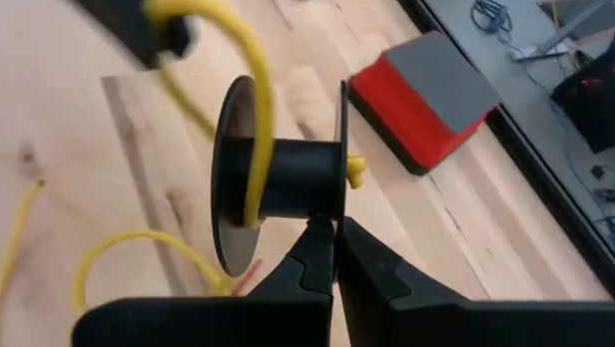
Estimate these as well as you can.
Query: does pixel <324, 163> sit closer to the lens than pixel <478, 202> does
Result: yes
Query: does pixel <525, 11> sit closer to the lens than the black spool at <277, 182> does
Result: no
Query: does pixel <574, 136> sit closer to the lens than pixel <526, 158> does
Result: no
